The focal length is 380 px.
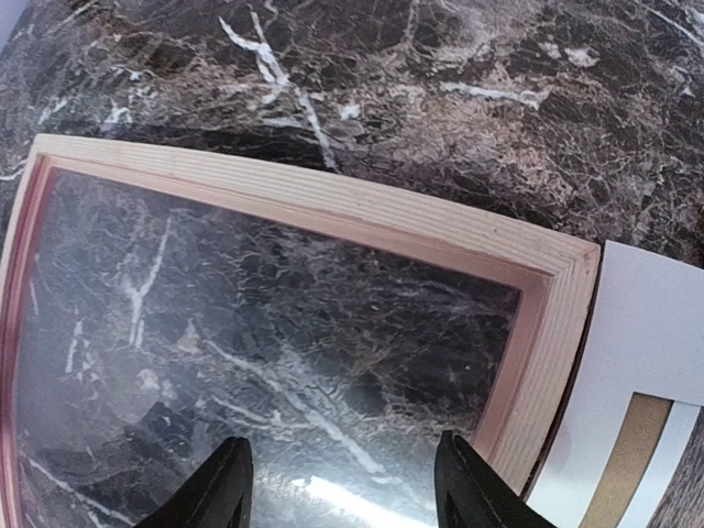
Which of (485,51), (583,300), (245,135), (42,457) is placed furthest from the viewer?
(42,457)

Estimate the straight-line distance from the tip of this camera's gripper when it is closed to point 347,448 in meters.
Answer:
0.048

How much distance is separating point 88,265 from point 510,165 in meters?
0.226

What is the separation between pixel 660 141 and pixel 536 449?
13.3cm

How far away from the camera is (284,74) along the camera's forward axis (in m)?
0.164

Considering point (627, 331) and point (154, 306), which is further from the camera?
point (154, 306)

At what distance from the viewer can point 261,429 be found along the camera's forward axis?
0.484 ft

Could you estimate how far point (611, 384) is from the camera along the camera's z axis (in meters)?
0.105

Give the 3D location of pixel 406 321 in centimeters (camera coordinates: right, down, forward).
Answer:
(2.4, 2.1, 13.7)

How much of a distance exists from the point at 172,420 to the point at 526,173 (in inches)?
7.57

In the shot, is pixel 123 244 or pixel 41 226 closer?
pixel 123 244

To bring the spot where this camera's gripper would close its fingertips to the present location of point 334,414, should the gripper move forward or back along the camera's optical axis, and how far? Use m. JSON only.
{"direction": "forward", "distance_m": 0.046}

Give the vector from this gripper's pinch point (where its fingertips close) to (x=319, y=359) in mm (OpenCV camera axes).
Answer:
(-9, -15, 51)

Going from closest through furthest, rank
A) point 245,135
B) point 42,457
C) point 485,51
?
point 485,51 < point 245,135 < point 42,457

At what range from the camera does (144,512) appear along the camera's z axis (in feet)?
0.531

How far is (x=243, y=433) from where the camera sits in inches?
5.90

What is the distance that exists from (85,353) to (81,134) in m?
0.148

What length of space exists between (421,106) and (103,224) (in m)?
0.182

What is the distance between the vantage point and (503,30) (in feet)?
0.449

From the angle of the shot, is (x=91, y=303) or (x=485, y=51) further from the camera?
(x=91, y=303)

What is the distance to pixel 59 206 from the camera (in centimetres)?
20.6

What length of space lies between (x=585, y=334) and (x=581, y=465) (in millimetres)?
50

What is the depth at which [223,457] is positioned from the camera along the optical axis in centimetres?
7.9

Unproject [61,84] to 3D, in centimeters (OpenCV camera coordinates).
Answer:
(-23.7, -15.3, 23.1)

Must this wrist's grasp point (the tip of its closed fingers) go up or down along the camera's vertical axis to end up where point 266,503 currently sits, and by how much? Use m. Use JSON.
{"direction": "down", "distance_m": 0.055}

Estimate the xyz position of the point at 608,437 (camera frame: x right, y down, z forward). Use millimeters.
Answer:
(97, 63, 104)

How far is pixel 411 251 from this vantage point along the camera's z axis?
0.139 meters
